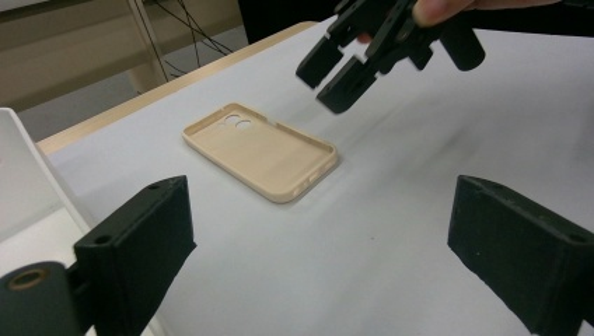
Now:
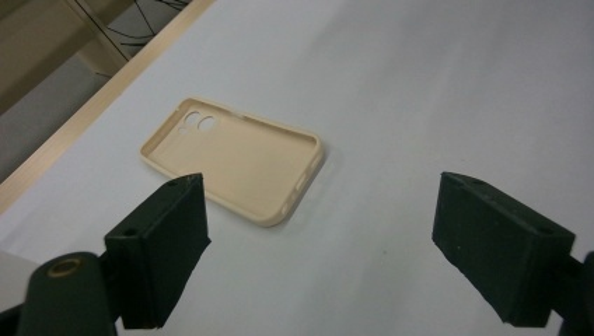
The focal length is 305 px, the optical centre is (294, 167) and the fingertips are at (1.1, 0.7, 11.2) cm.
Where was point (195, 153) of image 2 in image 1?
[229, 142]
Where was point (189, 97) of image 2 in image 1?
[235, 102]
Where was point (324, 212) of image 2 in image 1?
[328, 201]
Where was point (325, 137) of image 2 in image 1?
[341, 150]
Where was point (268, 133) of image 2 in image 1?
[294, 139]
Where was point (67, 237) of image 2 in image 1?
[99, 182]
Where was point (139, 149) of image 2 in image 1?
[183, 129]
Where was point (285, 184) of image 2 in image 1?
[300, 174]
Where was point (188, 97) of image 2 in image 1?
[234, 102]
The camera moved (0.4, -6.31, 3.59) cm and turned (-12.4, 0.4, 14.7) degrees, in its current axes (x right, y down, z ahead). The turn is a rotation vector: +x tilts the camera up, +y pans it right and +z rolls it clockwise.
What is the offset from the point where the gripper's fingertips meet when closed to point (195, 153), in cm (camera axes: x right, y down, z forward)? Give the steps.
Match in image 1: (229, 142)
Lens distortion: small
With the camera's turn undone = (229, 142) rotated by (12.4, -0.4, -14.7) degrees = (211, 93)
Shift in y = 93 - 153 = -60 px
Pixels from centre = 93 - 167 = -74 px
Depth = (focal length * move down - pixels from centre * move ahead) / shift = (305 * (-6.31) - (-74) * 3.59) / (-60) = (-1924.55 - (-265.66)) / (-60) = -1658.89 / (-60) = 27.6 cm
Right of the camera = (x - centre x) * depth / focal length = (195 - 294) * 27.6 / 305 = -9.0 cm
Down from the camera = (y - centre y) * depth / focal length = (153 - 167) * 27.6 / 305 = -1.3 cm
Offset = (right, down, depth) - fingertips = (-9.0, -1.3, 27.6) - (1.1, 0.7, 11.2) = (-10.1, -2.0, 16.4) cm
Is that point where the fingertips would close? no
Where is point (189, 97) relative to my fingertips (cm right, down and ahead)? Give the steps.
Match in image 1: (235, 102)
Lens distortion: small
With the camera's turn undone = (235, 102) rotated by (12.4, -0.4, -14.7) degrees = (204, 48)
Shift in y = 48 - 97 = -49 px
Pixels from centre = 48 - 167 = -119 px
Depth = (focal length * move down - pixels from centre * move ahead) / shift = (305 * (-6.31) - (-119) * 3.59) / (-49) = (-1924.55 - (-427.21)) / (-49) = -1497.34 / (-49) = 30.6 cm
Right of the camera = (x - centre x) * depth / focal length = (189 - 294) * 30.6 / 305 = -10.5 cm
Down from the camera = (y - centre y) * depth / focal length = (97 - 167) * 30.6 / 305 = -7.0 cm
Offset = (right, down, depth) - fingertips = (-10.5, -7.0, 30.6) - (1.1, 0.7, 11.2) = (-11.6, -7.7, 19.4) cm
Is that point where the fingertips would close? no
